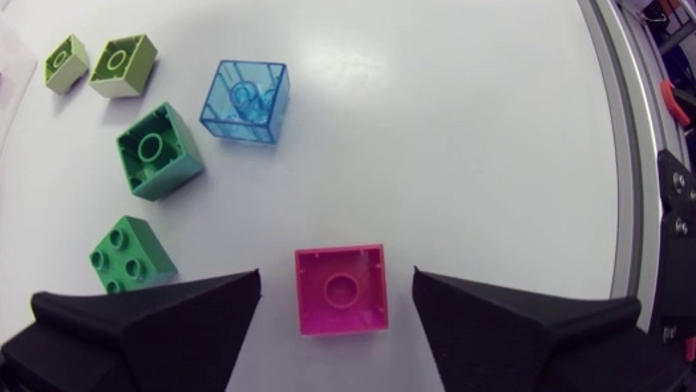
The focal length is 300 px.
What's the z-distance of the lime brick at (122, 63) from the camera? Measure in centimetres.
12.3 centimetres
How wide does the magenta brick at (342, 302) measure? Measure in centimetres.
3.2 centimetres
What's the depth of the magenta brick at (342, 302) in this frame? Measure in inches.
4.1 inches
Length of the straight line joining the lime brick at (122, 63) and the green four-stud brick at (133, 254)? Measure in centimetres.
10.5 centimetres
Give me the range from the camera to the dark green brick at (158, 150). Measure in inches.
4.4 inches
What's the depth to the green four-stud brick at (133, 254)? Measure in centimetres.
10.7 centimetres
